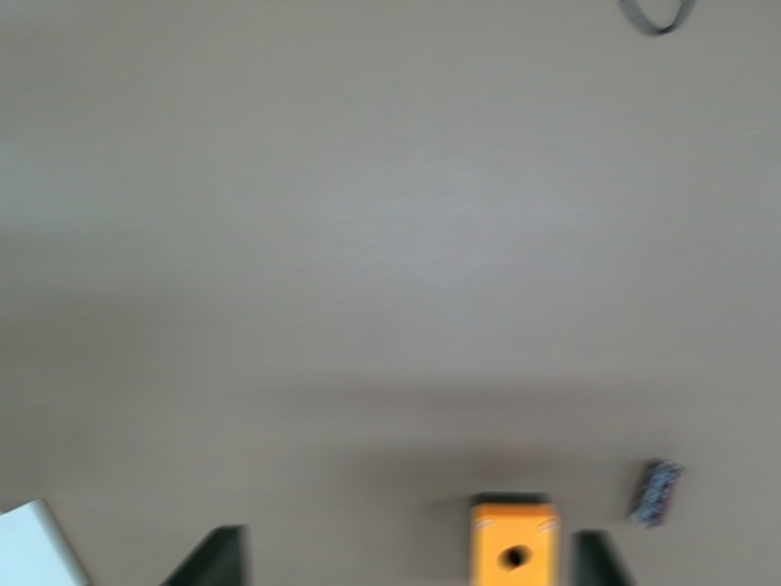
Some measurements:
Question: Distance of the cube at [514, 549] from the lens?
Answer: 21.2 inches

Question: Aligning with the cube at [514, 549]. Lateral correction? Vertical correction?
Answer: Right: 2.9 inches; down: 7.2 inches

